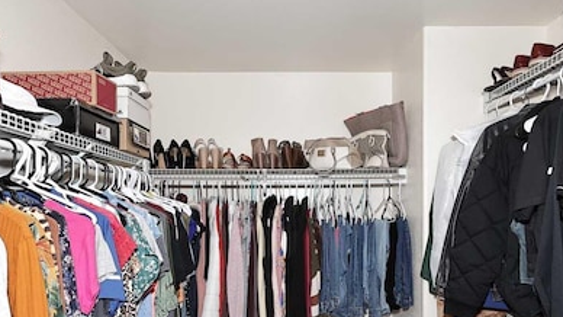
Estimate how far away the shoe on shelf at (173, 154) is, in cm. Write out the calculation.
Endpoints: (173, 139), (173, 168)
Physical span ≈ 17.7 cm
Apparent span = 168 - 139 = 29 px
Focal length ≈ 460 px
Depth = focal length × physical span / apparent span = 460 × 17.7 / 29 = 280.8 cm
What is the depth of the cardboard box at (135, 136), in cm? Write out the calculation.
Endpoints: (120, 119), (148, 158)
Physical span ≈ 23.3 cm
Apparent span = √((148 - 120)² + (158 - 119)²) = 48 px
Depth = focal length × physical span / apparent span = 460 × 23.3 / 48 = 223.3 cm
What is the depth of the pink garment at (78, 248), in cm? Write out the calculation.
Endpoints: (52, 199), (89, 313)
Physical span ≈ 33.1 cm
Apparent span = √((89 - 52)² + (313 - 199)²) = 120 px
Depth = focal length × physical span / apparent span = 460 × 33.1 / 120 = 126.9 cm
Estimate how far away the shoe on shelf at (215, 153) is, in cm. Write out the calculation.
Endpoints: (215, 140), (215, 169)
Physical span ≈ 17.9 cm
Apparent span = 169 - 140 = 29 px
Depth = focal length × physical span / apparent span = 460 × 17.9 / 29 = 283.9 cm
